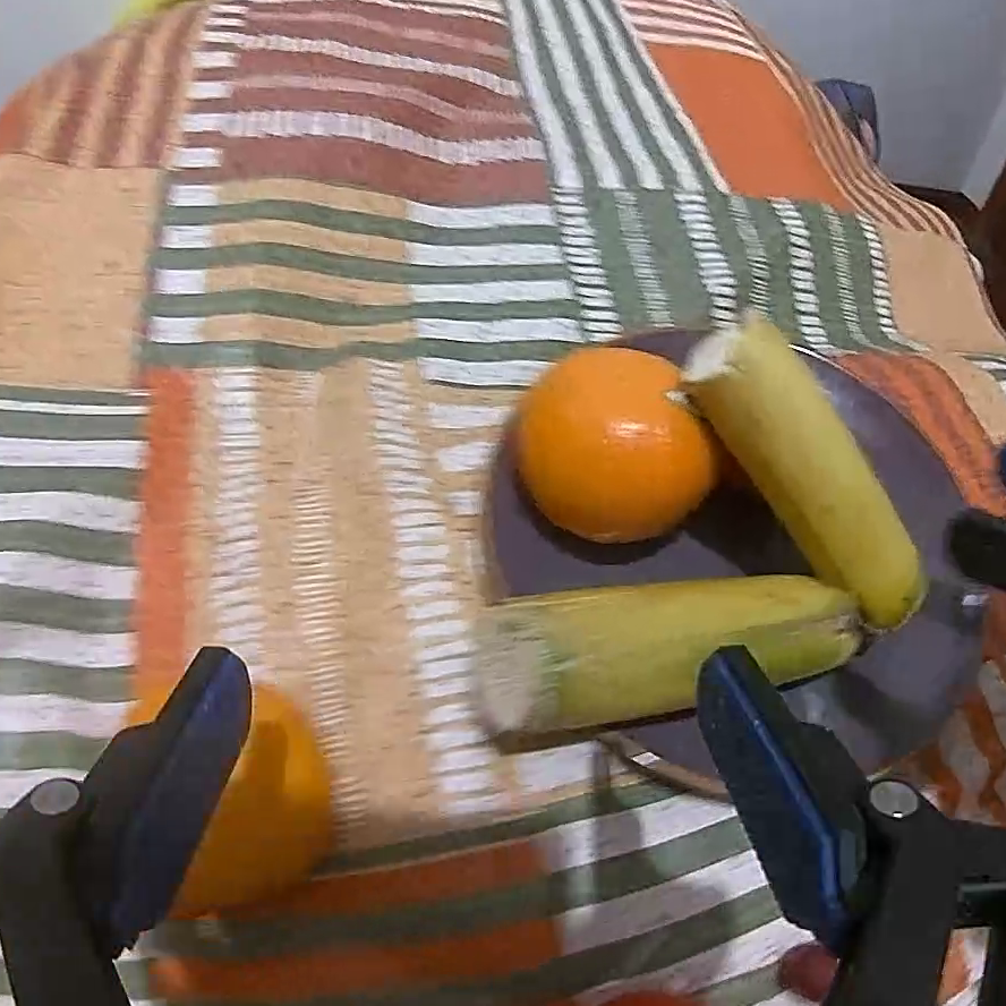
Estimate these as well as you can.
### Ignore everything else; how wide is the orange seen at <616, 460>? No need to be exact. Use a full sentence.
A grasp on the orange seen at <616, 460> requires a jaw opening of about 6 cm.

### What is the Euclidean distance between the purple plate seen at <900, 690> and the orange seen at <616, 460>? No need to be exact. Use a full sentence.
The distance of the purple plate seen at <900, 690> from the orange seen at <616, 460> is about 13 cm.

